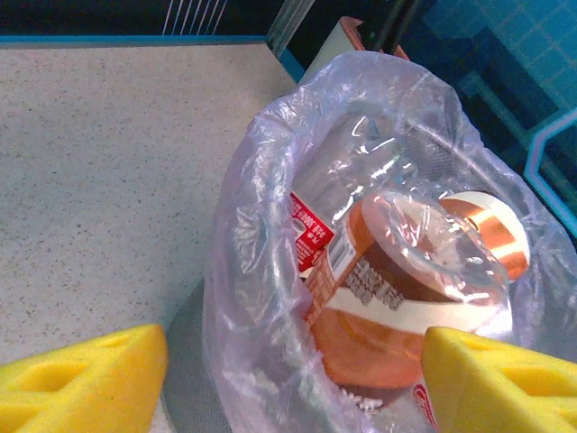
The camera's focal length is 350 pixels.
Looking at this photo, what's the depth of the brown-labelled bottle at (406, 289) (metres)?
0.103
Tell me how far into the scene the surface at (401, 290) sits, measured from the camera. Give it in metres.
0.104
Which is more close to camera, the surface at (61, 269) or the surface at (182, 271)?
surface at (61, 269)
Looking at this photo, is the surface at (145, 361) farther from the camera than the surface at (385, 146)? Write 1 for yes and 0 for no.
0
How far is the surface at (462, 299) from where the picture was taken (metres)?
0.101
